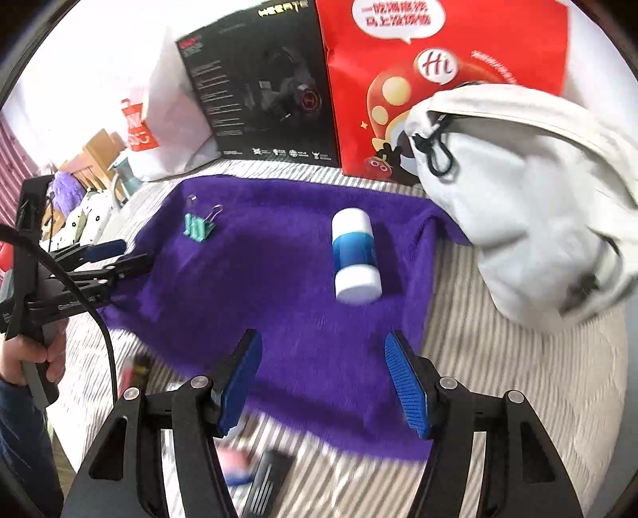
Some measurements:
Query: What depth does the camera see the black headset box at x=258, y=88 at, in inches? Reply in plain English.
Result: The black headset box at x=258, y=88 sits about 9.0 in away.
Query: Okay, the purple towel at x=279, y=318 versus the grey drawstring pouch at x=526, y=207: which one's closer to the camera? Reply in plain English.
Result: Looks like the grey drawstring pouch.
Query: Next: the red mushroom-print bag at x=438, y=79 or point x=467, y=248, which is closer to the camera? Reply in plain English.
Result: That's the red mushroom-print bag at x=438, y=79.
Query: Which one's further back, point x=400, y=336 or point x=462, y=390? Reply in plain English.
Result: I'd go with point x=400, y=336.
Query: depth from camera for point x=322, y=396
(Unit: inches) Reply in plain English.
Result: It's 6.6 in away.
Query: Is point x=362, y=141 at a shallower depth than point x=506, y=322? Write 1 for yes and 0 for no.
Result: 0
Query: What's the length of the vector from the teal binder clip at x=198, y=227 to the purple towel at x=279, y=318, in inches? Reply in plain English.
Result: Looks like 6.1 in.
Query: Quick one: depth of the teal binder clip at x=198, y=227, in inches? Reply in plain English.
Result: 10.2 in.
